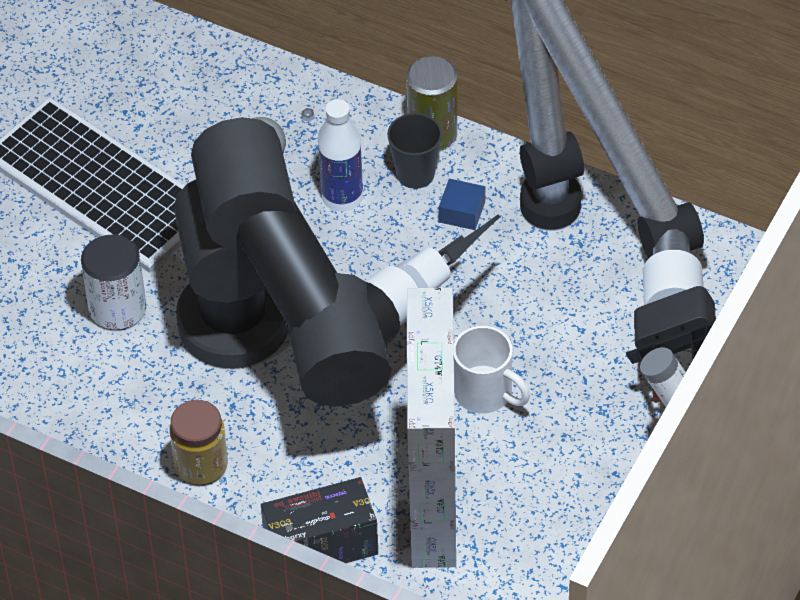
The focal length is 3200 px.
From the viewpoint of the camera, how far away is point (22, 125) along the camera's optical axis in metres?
4.26

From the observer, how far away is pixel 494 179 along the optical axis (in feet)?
13.79

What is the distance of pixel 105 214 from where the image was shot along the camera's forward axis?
416.5 cm

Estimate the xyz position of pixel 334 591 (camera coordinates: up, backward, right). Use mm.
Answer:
(-321, -3527, -72)

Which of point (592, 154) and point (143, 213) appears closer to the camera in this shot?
point (143, 213)

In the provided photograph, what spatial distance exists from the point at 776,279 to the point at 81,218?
1016 mm

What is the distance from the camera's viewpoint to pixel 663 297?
3933 millimetres

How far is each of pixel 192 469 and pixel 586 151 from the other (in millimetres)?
1381

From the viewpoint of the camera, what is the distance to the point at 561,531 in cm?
387.1

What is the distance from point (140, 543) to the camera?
12.023 feet

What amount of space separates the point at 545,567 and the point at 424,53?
61.26 inches

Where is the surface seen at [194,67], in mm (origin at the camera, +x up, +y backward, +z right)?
(315, -4334, -278)

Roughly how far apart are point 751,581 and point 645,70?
1.25 metres

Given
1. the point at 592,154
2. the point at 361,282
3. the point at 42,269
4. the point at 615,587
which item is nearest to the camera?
the point at 615,587

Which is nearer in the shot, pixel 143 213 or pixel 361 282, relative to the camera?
pixel 361 282

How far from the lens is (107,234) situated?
414.5cm

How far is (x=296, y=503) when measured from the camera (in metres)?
3.81
